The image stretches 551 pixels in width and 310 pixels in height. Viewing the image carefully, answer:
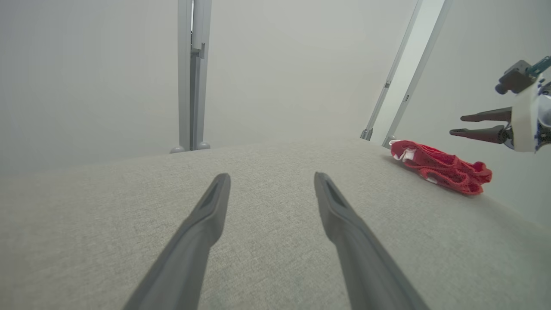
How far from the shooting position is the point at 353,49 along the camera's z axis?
0.813 metres

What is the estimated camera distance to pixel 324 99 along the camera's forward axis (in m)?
0.849

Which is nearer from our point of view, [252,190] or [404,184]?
[252,190]

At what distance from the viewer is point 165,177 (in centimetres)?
22.7

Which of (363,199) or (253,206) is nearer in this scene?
(253,206)

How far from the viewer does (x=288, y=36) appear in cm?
61.7

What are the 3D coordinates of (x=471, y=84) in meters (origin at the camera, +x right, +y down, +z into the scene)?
(0.774, -0.321, 0.802)

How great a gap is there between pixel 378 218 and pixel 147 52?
513 millimetres

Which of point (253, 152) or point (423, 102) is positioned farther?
point (423, 102)

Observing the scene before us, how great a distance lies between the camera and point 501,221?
28.3 cm

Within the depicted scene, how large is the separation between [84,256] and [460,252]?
1.030 feet

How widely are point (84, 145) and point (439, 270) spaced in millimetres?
609

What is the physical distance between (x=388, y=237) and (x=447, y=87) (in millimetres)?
1001

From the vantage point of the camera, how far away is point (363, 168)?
0.337 metres

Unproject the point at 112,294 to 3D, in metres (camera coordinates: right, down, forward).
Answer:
(-0.091, 0.072, 0.113)

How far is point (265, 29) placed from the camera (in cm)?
56.4

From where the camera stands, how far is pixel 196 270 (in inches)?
2.51
